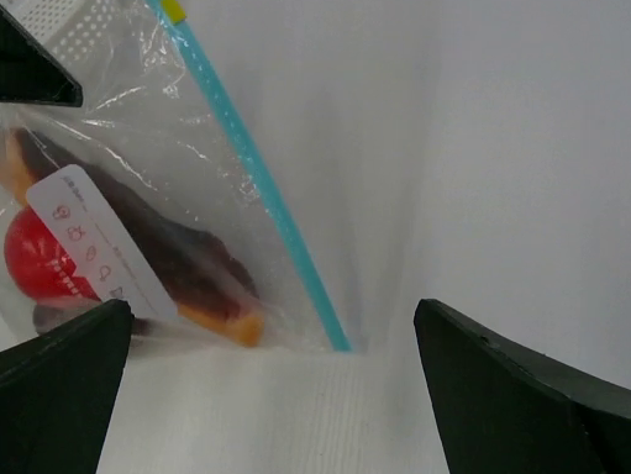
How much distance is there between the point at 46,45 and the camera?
460 millimetres

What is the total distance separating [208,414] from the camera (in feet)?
1.26

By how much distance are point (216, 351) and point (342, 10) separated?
34.9 cm

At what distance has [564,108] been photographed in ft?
1.29

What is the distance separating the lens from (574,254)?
35.7cm

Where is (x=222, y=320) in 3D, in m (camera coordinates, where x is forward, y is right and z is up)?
(0.359, -0.070, -0.063)

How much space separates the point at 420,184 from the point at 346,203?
0.205 feet

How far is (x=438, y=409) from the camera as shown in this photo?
0.430 feet

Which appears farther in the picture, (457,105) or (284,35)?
(284,35)

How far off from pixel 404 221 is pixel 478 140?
9.1cm

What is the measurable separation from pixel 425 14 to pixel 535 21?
9.4 cm

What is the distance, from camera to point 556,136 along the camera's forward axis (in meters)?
0.39

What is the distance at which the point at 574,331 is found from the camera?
0.34 m

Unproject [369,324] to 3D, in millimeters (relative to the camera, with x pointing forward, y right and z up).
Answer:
(376, 42, -67)

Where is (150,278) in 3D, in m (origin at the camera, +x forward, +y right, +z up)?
(0.326, -0.114, -0.029)

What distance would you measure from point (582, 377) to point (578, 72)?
385 mm

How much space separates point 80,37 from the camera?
1.602 ft

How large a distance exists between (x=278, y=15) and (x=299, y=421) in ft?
1.30

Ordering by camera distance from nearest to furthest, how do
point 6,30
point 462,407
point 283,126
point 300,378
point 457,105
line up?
point 462,407 → point 6,30 → point 300,378 → point 457,105 → point 283,126

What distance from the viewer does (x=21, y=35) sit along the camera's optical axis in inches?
9.57

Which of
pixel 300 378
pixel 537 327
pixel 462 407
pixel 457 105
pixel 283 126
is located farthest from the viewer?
pixel 283 126

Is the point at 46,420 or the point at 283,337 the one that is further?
the point at 283,337

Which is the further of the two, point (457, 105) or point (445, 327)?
point (457, 105)
